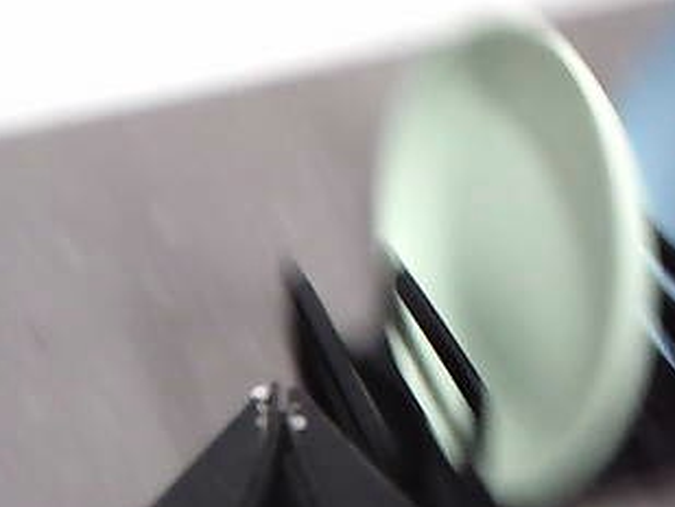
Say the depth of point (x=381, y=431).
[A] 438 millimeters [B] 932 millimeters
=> A
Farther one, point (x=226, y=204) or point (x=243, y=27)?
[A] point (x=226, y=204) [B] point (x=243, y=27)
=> B
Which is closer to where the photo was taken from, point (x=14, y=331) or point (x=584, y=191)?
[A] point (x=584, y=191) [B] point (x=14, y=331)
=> A
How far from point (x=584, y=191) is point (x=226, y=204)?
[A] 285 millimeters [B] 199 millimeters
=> A
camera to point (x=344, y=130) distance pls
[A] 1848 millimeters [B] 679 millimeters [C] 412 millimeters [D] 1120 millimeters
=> B
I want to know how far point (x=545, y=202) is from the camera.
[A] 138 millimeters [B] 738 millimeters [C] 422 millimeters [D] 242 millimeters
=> C
